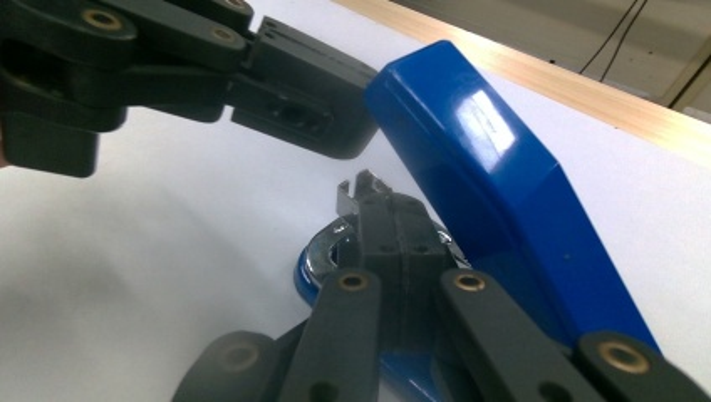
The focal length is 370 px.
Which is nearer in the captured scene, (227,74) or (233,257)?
(227,74)

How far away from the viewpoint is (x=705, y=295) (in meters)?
0.147

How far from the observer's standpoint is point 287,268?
14.7cm

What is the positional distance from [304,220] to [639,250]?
0.150 m

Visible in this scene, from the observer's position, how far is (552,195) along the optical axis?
7.2 centimetres

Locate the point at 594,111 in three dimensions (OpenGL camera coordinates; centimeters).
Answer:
(18.2, 6.8, -27.5)

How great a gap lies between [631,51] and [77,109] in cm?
137.7

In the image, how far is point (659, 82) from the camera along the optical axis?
1064 mm

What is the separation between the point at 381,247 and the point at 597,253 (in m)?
0.046

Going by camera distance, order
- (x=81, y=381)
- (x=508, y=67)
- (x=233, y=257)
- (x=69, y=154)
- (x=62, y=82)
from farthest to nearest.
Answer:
(x=508, y=67)
(x=233, y=257)
(x=81, y=381)
(x=69, y=154)
(x=62, y=82)

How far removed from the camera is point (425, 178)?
2.95 inches

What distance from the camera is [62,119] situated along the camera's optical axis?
0.212ft

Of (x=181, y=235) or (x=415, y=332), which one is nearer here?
(x=415, y=332)

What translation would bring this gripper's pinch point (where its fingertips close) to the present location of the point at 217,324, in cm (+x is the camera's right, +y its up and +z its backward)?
(-5.8, -3.8, -1.8)

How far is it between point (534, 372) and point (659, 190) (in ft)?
0.668

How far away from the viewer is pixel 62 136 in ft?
0.258

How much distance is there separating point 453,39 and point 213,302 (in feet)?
1.047

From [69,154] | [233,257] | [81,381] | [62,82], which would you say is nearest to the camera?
[62,82]

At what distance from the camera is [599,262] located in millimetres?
74

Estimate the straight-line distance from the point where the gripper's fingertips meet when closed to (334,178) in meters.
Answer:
0.075

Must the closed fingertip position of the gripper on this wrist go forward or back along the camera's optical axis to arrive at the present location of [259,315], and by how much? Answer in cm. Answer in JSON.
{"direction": "forward", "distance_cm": 2.1}

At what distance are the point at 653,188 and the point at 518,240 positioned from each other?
6.89 inches

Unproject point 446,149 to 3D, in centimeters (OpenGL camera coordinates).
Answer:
(1.7, 0.9, -6.9)

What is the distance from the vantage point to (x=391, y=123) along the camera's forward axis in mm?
84

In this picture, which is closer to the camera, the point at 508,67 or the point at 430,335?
the point at 430,335

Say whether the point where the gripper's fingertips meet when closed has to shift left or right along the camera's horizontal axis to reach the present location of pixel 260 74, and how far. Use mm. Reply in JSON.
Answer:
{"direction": "left", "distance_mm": 31}

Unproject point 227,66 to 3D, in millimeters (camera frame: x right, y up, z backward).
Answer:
(-27, 28, -76)
